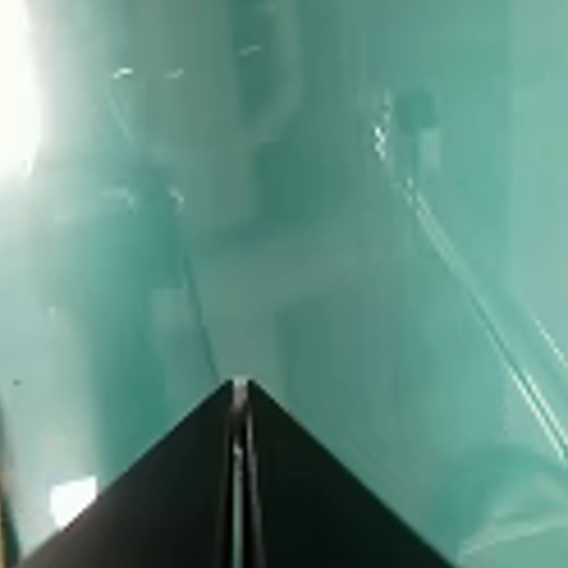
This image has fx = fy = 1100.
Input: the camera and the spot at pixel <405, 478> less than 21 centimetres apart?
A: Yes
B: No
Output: B: No
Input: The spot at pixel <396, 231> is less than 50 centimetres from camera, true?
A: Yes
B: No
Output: A: Yes
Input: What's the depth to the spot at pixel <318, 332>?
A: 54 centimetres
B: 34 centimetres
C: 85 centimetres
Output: B: 34 centimetres
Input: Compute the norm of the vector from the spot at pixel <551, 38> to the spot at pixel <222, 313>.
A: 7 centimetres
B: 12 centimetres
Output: B: 12 centimetres
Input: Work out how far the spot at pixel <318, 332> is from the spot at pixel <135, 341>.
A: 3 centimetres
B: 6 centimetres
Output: B: 6 centimetres
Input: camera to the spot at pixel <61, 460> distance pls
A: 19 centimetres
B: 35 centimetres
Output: B: 35 centimetres
